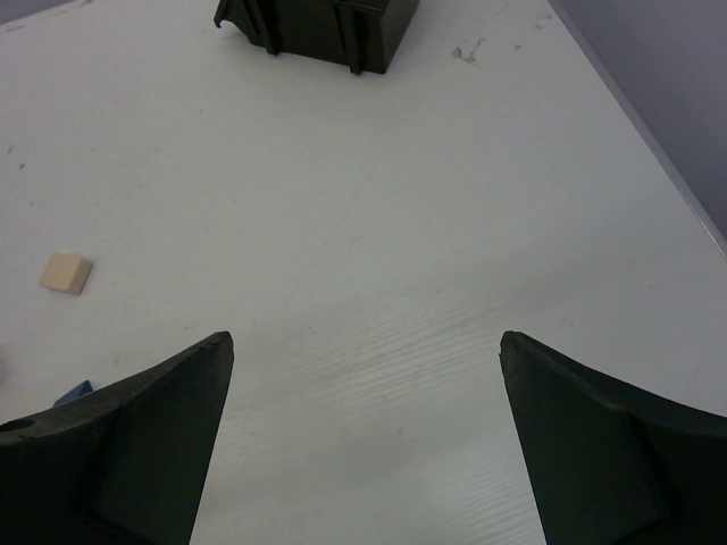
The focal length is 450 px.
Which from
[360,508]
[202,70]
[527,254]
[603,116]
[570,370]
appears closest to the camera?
[570,370]

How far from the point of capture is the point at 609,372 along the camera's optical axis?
0.295 metres

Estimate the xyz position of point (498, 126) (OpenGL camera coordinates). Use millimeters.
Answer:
(103, 126, -365)

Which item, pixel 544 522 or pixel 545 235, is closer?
pixel 544 522

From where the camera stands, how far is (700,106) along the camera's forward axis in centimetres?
33.3

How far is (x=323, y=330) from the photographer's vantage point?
32.8 cm

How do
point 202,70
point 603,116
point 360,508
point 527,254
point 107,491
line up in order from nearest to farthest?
point 107,491 < point 360,508 < point 527,254 < point 603,116 < point 202,70

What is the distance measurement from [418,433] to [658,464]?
9.44 inches

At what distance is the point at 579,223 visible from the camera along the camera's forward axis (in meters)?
0.330

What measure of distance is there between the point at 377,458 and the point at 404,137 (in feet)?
0.821

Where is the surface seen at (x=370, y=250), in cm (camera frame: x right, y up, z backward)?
(-0.1, 2.3, -34.4)

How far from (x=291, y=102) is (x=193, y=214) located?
0.433 feet

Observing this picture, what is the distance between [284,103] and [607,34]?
11.50 inches

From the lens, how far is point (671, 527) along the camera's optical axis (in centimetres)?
6.9

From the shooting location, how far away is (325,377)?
0.317 meters

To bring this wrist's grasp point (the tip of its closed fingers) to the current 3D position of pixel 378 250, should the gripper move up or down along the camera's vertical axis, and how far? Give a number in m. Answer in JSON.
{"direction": "up", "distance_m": 0.040}

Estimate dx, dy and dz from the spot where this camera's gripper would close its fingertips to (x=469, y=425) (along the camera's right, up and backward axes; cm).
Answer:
(6.6, -7.8, -14.5)

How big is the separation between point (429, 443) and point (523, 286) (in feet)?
0.418

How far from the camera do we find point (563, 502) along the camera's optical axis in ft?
0.336

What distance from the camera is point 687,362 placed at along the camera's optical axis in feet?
0.955

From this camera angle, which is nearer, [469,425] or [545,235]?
[469,425]

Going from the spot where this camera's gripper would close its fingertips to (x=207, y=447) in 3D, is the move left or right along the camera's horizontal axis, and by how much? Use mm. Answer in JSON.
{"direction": "left", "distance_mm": 46}

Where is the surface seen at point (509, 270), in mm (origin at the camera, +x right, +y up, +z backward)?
(100, 7, -326)

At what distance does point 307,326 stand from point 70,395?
185mm

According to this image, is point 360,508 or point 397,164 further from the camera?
point 397,164

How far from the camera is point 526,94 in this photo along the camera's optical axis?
14.61 inches

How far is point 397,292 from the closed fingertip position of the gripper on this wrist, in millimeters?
183
